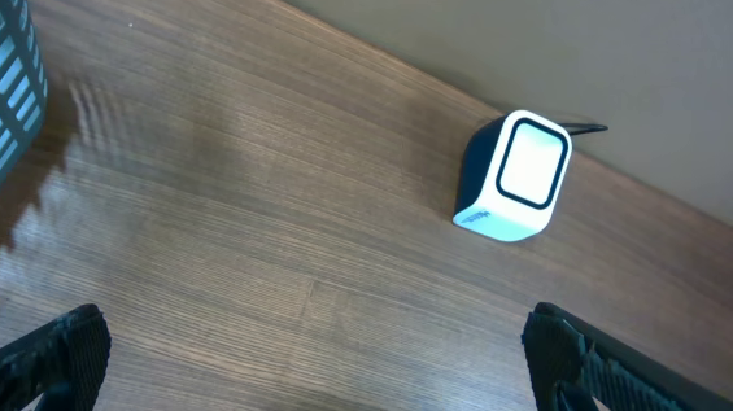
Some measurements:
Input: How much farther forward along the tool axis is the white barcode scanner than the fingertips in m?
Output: 0.324 metres
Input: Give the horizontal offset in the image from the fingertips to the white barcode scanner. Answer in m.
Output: Right by 0.202 metres
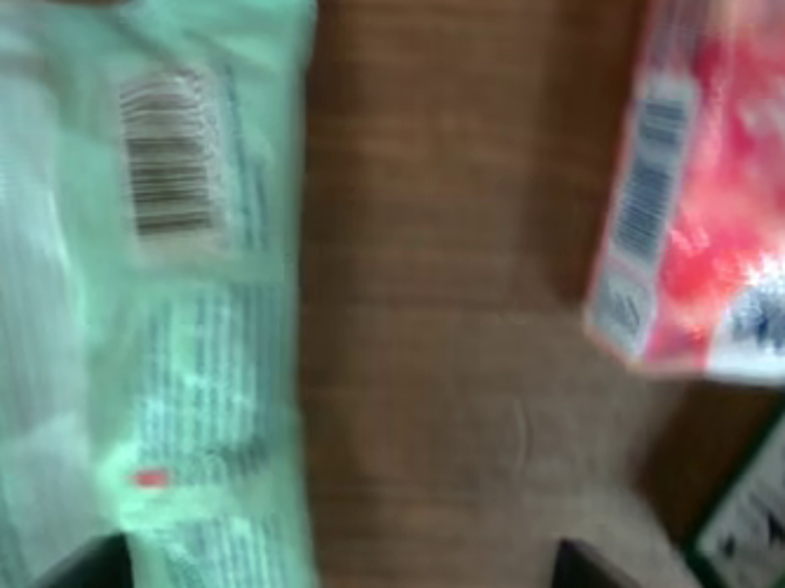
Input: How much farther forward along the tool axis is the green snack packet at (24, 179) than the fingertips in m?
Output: 0.019 metres
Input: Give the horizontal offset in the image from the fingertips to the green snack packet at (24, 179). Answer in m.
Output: Left by 0.039 metres
